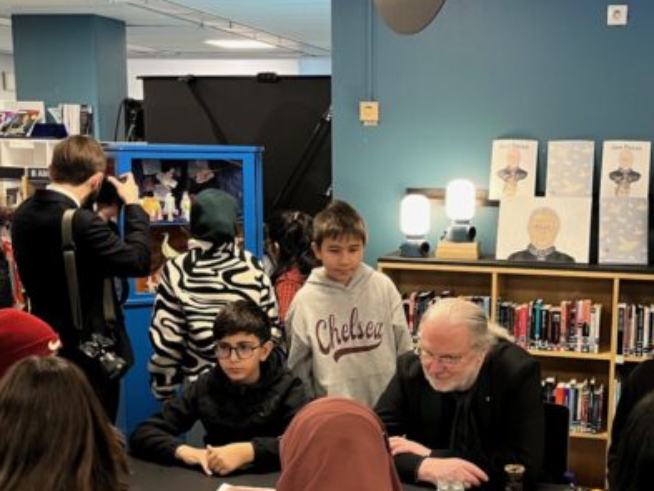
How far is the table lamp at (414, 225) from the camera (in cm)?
474.2
